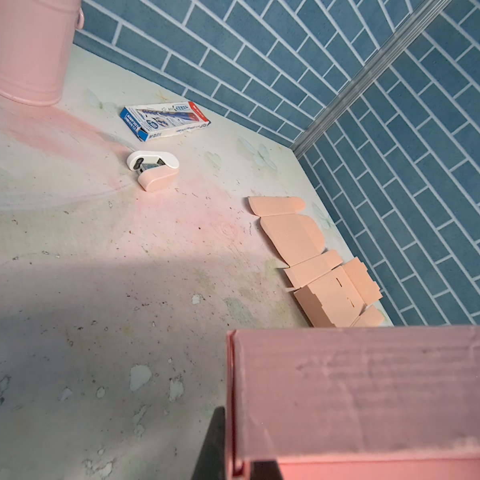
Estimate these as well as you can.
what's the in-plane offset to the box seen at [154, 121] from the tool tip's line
The in-plane displacement between the gripper axis and the box seen at [154, 121] amounts to 11.5 centimetres left and 8.3 centimetres up.
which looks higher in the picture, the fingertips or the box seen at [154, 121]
In the picture, the box seen at [154, 121] appears higher than the fingertips.
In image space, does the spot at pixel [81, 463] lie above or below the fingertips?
The spot at pixel [81, 463] appears below the fingertips in the photo.
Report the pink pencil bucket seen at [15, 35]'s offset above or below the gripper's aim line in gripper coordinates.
The TCP, moving up or down in the gripper's frame to center on the pink pencil bucket seen at [15, 35], needs to go 15.2 centimetres up.
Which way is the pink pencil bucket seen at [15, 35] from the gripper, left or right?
In the photo, the pink pencil bucket seen at [15, 35] is found to the left of the gripper.
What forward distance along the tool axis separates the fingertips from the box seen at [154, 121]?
Counting only the direction the gripper points, the box seen at [154, 121] is ahead of the jaw tips by 39.7 centimetres.
